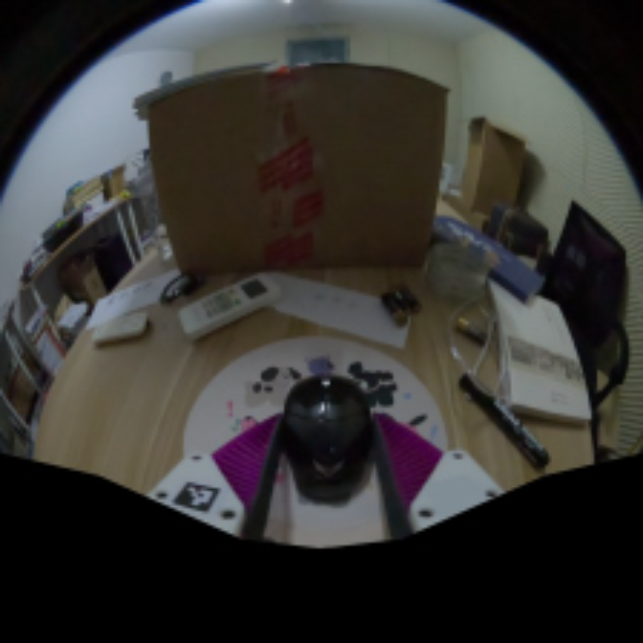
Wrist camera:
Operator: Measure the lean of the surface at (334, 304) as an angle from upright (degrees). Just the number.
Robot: 89
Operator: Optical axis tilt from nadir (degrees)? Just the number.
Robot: 47
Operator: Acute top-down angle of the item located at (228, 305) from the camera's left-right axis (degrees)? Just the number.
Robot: 38
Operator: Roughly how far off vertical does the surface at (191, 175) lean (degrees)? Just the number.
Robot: 1
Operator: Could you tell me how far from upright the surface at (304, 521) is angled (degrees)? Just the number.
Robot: 78
